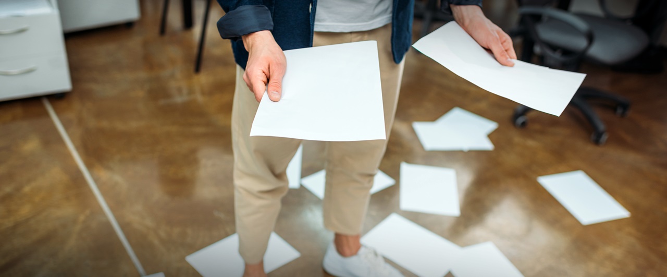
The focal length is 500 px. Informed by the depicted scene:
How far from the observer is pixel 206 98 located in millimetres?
2391

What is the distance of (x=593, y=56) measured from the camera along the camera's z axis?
2.12 meters

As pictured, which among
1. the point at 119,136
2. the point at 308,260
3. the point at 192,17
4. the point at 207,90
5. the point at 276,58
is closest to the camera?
the point at 276,58

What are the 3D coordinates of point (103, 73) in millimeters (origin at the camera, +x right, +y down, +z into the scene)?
(-1157, -327, 2523)

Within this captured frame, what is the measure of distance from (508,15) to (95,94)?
2.99m

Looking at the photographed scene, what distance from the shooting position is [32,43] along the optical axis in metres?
2.13

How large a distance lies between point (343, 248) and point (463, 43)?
27.5 inches

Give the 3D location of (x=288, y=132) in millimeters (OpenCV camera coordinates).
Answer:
(-73, -9, 809)

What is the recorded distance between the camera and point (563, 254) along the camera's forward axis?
163 cm

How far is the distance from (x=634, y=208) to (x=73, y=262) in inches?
75.9

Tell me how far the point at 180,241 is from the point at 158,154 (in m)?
0.53

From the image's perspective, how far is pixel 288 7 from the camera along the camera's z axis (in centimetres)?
97

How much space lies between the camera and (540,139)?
2279 millimetres

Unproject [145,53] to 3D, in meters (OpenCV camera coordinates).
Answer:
(-1.04, -0.47, 2.76)

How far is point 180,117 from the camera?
7.28 ft

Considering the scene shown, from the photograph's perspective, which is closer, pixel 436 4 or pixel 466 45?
pixel 466 45

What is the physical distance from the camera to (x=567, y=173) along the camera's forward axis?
2043 millimetres

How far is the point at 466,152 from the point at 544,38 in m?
0.63

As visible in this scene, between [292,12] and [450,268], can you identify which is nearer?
[292,12]

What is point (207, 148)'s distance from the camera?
2023 millimetres

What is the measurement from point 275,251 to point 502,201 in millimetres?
873

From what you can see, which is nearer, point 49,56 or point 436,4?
point 49,56

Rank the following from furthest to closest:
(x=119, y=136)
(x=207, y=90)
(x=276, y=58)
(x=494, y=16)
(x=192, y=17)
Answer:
(x=494, y=16), (x=192, y=17), (x=207, y=90), (x=119, y=136), (x=276, y=58)
